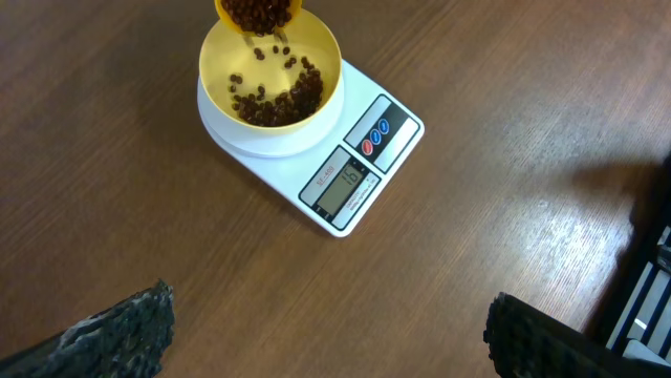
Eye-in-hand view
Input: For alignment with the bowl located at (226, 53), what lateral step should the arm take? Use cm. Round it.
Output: Left 10 cm.
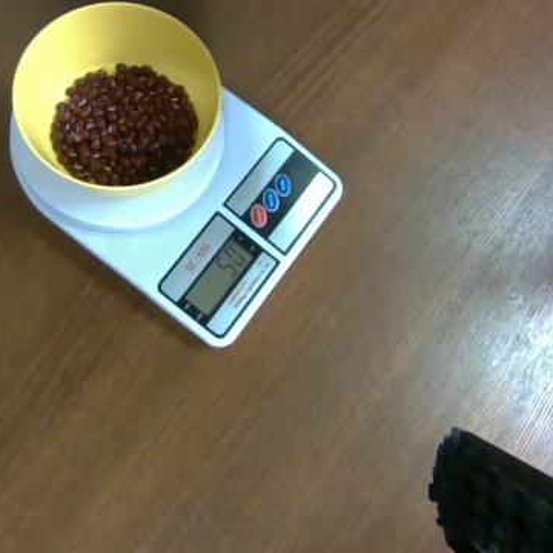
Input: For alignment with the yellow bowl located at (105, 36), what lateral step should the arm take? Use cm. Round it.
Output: Left 7 cm.
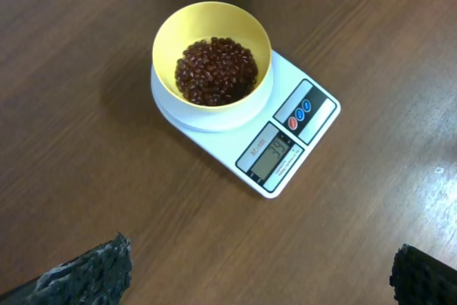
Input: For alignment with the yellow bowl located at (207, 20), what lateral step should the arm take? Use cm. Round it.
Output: Left 7 cm.
